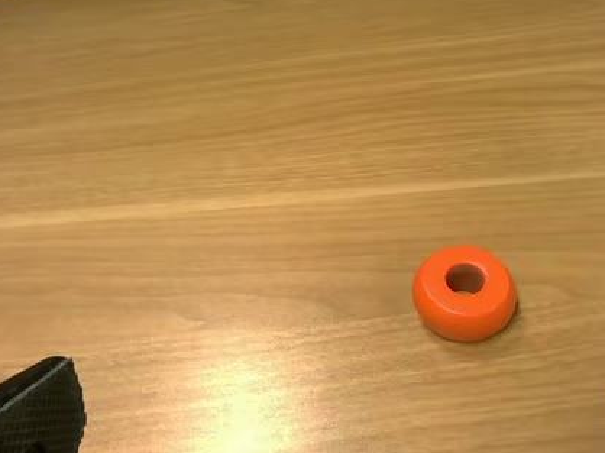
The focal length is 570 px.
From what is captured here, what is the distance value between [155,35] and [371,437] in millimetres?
389

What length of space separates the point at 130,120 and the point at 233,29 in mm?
135

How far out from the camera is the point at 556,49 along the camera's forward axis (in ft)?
1.265

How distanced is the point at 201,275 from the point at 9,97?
260 mm

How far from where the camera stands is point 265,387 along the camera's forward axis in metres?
0.237

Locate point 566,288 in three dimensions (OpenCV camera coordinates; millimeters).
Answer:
(119, 28, 248)

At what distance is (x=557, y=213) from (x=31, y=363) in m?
0.260

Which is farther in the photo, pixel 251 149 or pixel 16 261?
pixel 251 149

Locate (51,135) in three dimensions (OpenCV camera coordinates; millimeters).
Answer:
(-169, -62, 392)

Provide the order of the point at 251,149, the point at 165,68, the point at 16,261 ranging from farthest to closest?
the point at 165,68 > the point at 251,149 > the point at 16,261

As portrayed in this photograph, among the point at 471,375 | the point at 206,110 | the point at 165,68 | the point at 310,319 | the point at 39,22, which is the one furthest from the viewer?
the point at 39,22

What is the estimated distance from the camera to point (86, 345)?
26.5 cm

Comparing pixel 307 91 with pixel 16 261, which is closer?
pixel 16 261

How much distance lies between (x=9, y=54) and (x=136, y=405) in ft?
1.244

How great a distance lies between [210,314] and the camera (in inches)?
10.52

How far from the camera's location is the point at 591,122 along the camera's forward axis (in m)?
0.325

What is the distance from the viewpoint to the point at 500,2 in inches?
17.61

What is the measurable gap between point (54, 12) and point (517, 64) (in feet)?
1.406

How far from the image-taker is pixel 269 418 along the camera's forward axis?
227 mm

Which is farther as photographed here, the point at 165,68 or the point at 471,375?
the point at 165,68

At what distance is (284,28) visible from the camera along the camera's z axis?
1.511 ft

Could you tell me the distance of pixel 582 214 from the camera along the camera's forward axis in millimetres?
276

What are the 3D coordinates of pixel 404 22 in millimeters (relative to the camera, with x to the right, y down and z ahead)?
(82, -164, 441)
